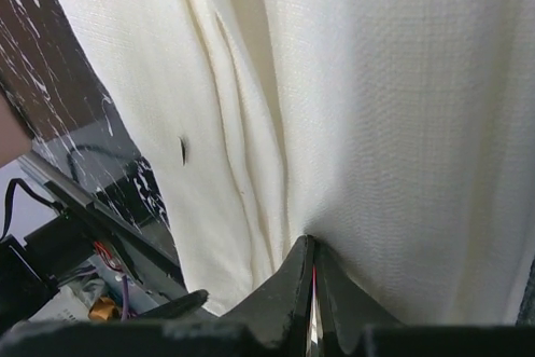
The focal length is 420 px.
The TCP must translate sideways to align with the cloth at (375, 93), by 0.5 in to the right.
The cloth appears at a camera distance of 3.3 in.
